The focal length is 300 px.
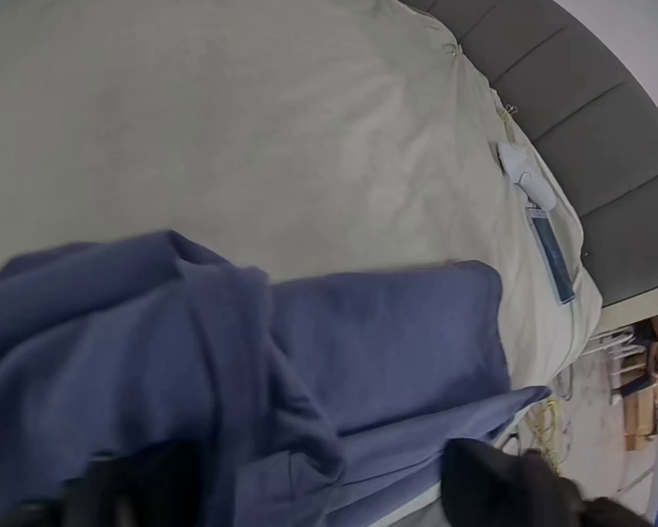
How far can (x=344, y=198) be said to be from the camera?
7.68 inches

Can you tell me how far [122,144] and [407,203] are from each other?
0.199m

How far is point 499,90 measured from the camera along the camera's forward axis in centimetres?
47.7

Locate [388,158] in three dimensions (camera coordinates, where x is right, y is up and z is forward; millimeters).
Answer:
(49, 88, 235)

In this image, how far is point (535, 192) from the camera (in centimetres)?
37.6

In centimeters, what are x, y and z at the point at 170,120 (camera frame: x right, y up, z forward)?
(-9.4, 9.0, 15.1)

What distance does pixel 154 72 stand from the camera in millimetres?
158

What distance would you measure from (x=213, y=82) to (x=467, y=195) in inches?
9.83

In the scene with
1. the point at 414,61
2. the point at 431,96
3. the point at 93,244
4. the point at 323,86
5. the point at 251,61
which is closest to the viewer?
the point at 93,244

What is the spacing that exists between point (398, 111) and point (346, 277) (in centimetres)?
20.4

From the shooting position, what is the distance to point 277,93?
0.664 feet

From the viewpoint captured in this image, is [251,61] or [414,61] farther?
[414,61]

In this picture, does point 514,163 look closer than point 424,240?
No

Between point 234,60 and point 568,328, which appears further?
point 568,328

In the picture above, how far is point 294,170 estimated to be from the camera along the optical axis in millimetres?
183

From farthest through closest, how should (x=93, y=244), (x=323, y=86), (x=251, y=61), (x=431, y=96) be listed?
1. (x=431, y=96)
2. (x=323, y=86)
3. (x=251, y=61)
4. (x=93, y=244)

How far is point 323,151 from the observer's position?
0.661ft

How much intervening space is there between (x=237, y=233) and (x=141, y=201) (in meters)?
0.054

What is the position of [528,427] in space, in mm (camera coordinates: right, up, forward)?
(742, -566, 797)

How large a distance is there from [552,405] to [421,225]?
1.191 metres

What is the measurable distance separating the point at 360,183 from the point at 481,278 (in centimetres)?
12.6

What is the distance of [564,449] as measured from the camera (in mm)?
801

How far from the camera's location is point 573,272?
36.7 cm
